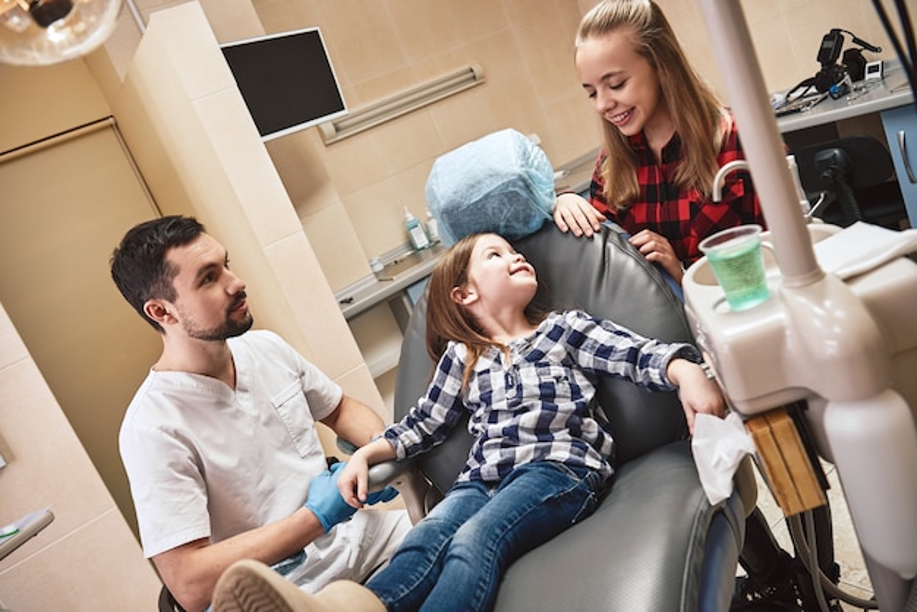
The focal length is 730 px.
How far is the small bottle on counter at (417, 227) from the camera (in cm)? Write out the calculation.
Opposite edges: (405, 206), (423, 249)
Real span: about 22.2 cm
Apparent span = sqrt((423 - 405)^2 + (249 - 206)^2) = 47 px
Depth = focal length * real span / apparent span = 730 * 22.2 / 47 = 344.8 cm
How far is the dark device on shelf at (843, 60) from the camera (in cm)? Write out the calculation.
Opposite edges: (853, 33), (820, 93)
Real span: about 26.2 cm
Apparent span = sqrt((853 - 820)^2 + (93 - 33)^2) = 68 px
Depth = focal length * real span / apparent span = 730 * 26.2 / 68 = 281.3 cm
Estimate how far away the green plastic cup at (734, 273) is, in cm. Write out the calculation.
Opposite edges: (728, 229), (747, 309)
Real span: about 10.0 cm
Apparent span = sqrt((747 - 728)^2 + (309 - 229)^2) = 82 px
Depth = focal length * real span / apparent span = 730 * 10.0 / 82 = 89.0 cm
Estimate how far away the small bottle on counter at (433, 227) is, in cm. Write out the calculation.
Opposite edges: (428, 210), (436, 244)
Real span: about 16.9 cm
Apparent span = sqrt((436 - 428)^2 + (244 - 210)^2) = 35 px
Depth = focal length * real span / apparent span = 730 * 16.9 / 35 = 352.5 cm
